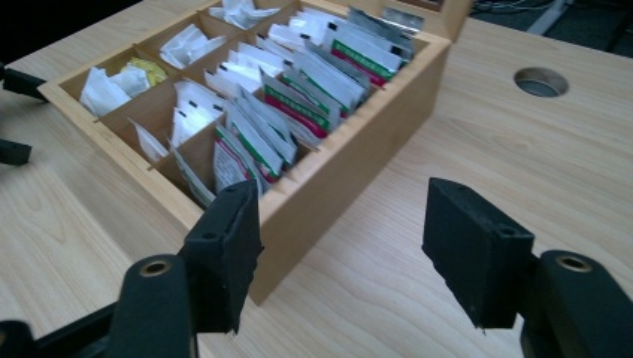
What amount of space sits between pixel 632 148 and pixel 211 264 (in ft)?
1.132

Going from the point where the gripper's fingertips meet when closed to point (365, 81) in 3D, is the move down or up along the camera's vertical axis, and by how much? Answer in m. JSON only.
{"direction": "up", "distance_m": 0.069}

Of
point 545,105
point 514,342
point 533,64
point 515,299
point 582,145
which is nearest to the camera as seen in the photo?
point 515,299

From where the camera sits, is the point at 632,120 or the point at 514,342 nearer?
the point at 514,342

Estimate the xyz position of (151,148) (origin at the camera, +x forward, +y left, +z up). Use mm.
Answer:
(231, 117, 22)

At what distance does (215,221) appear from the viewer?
2.95 inches

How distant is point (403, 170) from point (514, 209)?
85 millimetres

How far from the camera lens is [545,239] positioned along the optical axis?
22.4 cm

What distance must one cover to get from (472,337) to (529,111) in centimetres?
21.8

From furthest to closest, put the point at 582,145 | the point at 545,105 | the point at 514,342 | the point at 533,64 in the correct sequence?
1. the point at 533,64
2. the point at 545,105
3. the point at 582,145
4. the point at 514,342

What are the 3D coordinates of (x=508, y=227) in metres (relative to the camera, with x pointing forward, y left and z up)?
(0.070, -0.041, -0.011)

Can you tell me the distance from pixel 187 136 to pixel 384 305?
0.179 m

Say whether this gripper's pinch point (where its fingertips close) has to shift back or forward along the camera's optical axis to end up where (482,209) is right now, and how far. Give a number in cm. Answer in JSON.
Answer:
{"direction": "back", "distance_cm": 3.5}

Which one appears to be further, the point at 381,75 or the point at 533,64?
the point at 533,64

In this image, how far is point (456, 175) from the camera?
10.30 inches

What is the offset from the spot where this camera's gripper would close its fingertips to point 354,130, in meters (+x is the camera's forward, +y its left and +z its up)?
(0.085, -0.015, 0.036)

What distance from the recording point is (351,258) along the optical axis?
22.6 centimetres

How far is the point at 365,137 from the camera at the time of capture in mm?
210

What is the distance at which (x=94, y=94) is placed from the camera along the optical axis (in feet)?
0.815

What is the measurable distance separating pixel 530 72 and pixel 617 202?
16.2 cm

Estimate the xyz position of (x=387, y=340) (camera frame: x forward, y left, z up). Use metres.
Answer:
(0.193, -0.043, -0.097)

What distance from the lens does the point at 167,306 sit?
55 millimetres

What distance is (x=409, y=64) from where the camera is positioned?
0.231 meters

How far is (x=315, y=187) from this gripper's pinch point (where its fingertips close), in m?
0.077

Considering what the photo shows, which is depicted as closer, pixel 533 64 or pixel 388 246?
pixel 388 246

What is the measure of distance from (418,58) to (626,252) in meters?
0.190

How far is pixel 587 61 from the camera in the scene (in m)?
0.334
